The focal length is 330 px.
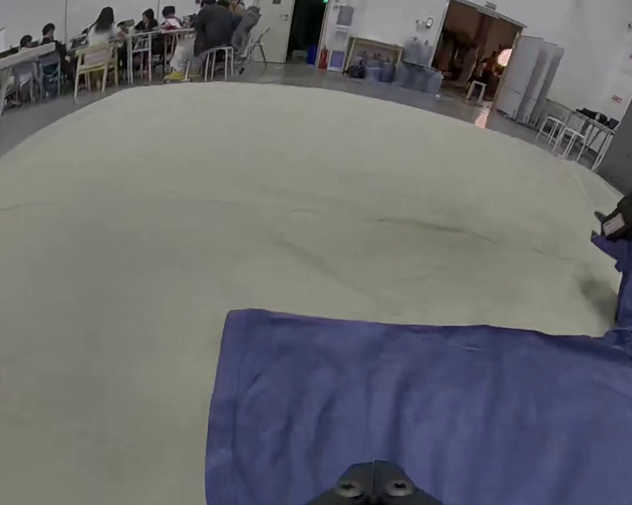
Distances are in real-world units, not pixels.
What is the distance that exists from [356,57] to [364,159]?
6.153 meters

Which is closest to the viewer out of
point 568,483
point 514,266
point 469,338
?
point 568,483

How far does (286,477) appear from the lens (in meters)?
0.157

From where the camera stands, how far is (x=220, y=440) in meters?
0.173

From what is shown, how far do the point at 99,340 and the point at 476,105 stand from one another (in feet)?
24.548

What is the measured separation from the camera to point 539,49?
4573mm

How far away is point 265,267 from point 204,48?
467.1cm

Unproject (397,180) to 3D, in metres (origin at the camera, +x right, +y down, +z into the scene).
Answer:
(0.125, -0.118, 0.513)

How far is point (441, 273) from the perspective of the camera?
0.330m

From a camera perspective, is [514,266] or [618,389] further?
[514,266]

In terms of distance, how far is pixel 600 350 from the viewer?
0.249 metres

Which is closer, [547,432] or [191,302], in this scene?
[547,432]

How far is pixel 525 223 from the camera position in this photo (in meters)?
0.472

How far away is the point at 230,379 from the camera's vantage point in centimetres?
20.8

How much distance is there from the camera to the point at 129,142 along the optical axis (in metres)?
0.580

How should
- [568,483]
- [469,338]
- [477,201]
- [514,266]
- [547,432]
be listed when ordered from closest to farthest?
[568,483] < [547,432] < [469,338] < [514,266] < [477,201]

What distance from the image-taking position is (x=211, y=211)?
0.381m

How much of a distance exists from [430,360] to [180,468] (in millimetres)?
189

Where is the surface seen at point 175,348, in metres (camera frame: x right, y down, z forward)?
(-0.106, 0.066, 0.228)

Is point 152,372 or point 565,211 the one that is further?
point 565,211

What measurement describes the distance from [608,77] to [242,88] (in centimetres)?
870.9

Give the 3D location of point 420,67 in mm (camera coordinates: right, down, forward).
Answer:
(1732, -3475, 5354)

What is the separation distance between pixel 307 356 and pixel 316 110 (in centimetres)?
75.6
